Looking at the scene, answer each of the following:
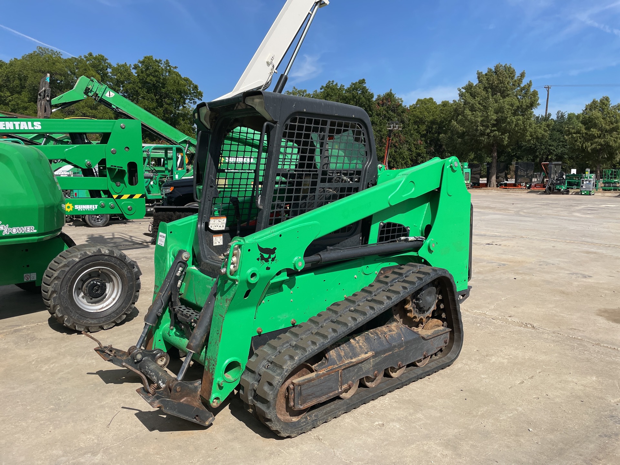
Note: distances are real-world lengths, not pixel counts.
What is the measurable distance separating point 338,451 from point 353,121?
8.08 ft

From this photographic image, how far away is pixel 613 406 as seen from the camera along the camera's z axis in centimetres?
360

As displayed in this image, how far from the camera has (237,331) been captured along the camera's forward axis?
310 cm

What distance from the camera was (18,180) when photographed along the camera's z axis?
15.8 ft

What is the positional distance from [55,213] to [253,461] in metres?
3.87

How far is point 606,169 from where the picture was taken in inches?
1642

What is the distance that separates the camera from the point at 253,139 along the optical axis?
4.07 meters

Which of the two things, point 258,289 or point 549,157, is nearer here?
point 258,289

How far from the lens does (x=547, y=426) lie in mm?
3322

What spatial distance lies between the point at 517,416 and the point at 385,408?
981mm

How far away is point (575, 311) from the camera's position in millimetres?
5969

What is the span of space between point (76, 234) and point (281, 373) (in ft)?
36.1

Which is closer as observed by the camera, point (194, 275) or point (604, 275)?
point (194, 275)

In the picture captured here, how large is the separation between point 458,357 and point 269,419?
2.30 m

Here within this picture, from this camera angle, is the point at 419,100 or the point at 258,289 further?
the point at 419,100

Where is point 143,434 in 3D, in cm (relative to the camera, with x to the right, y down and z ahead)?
(-115, 140, 319)

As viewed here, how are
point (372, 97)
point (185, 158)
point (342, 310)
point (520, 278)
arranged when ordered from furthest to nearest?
point (372, 97) → point (185, 158) → point (520, 278) → point (342, 310)

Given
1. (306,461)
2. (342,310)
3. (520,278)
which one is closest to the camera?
(306,461)

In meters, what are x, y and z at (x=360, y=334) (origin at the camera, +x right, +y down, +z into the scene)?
(0.40, 0.81, 3.67)

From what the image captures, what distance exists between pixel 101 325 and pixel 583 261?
847 centimetres

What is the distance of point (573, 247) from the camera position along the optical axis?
1030 cm

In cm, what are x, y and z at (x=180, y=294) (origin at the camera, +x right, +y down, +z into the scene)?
(-110, 52, 392)

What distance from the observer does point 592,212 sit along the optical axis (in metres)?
18.2
